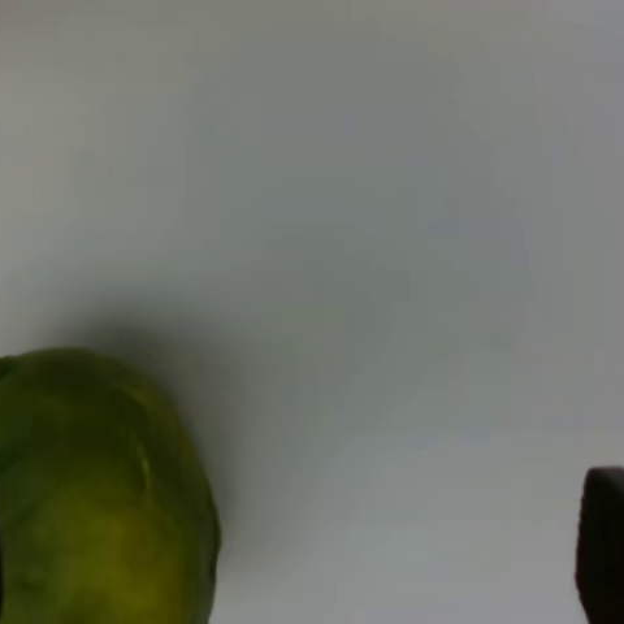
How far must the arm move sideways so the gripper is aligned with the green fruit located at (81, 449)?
4 cm left
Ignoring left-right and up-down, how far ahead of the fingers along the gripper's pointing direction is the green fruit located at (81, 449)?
5 cm
